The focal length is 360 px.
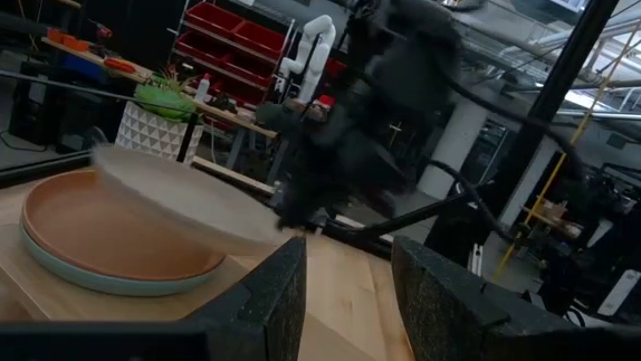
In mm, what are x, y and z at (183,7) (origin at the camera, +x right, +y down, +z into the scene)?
(-1385, -1752, 3700)

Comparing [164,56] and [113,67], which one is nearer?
[113,67]

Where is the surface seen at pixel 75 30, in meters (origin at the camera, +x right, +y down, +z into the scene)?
(-2.260, -1.380, 3.354)

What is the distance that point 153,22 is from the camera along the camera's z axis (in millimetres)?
3603

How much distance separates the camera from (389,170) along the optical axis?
0.325m

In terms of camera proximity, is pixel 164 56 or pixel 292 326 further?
pixel 164 56

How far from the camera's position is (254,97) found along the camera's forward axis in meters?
3.680

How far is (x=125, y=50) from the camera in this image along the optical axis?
11.571 ft

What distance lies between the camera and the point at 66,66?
301.2 cm

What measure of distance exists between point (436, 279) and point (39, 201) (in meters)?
0.381

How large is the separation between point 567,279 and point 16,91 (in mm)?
3802

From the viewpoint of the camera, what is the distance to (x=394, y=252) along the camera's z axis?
10.1 centimetres

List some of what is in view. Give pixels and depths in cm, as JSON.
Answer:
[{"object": "terracotta plate", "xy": [94, 229], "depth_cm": 36.2}, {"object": "light blue plate", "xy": [127, 284], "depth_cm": 29.1}]

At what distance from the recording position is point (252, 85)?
364.5 cm

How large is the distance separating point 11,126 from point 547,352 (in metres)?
3.762

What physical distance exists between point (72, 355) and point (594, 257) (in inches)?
38.33

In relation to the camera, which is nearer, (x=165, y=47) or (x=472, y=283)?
(x=472, y=283)

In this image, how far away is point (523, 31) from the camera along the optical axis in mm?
4293
